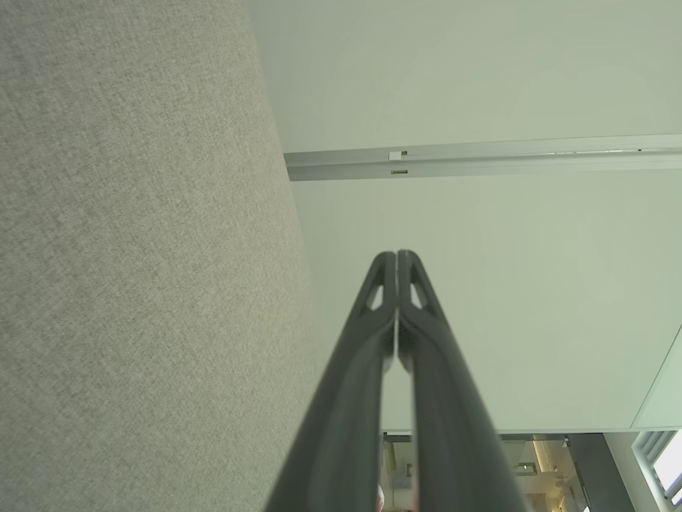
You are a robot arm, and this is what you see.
measured depth of the point at 535,361: 96.9 cm
the point at 643,22–the point at 182,349 distance: 76.5 cm
the point at 90,112 depth value: 17.5 cm
the point at 182,349/the point at 532,365 closer to camera: the point at 182,349
the point at 643,22 depth from viewpoint: 49.6 cm
the point at 263,310 vs the point at 5,98 closest: the point at 5,98
